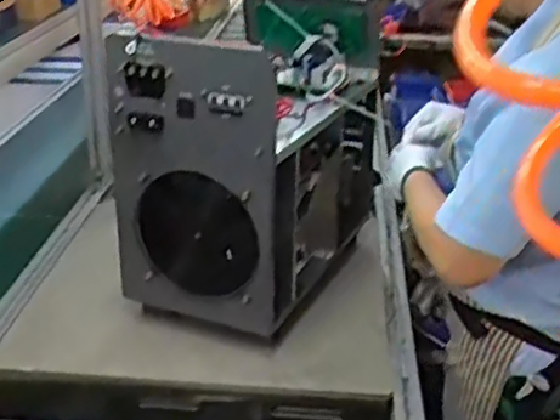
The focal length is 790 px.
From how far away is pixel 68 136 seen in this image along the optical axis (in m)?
2.004

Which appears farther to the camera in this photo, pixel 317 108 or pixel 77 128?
pixel 77 128

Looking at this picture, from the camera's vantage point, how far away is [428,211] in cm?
109.2

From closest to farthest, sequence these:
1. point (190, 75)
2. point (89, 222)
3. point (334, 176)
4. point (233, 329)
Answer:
point (190, 75) < point (233, 329) < point (334, 176) < point (89, 222)

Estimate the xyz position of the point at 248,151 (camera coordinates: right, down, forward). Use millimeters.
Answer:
(-43, -79, 1067)

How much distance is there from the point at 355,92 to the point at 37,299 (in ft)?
2.181

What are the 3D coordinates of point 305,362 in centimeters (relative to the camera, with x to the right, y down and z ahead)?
(3.9, 23.1, 119.9)

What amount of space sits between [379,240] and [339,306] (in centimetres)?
25.6

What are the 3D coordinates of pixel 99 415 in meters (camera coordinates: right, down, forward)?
(-0.298, 0.340, 1.301)

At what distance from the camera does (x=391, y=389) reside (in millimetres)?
1132

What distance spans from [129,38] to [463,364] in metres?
0.664

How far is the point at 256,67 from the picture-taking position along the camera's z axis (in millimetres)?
1002

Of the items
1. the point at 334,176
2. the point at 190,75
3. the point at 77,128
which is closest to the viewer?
the point at 190,75

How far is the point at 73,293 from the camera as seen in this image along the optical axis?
135.6cm

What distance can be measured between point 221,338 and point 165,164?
11.30 inches

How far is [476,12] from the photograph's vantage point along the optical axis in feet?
0.799

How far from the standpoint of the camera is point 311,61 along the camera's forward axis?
1360mm

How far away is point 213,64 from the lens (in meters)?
1.040

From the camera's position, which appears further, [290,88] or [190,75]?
[290,88]

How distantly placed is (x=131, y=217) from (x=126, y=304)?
0.593ft

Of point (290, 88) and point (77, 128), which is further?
point (77, 128)

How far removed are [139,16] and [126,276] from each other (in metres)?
0.504

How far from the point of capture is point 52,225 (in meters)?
1.653
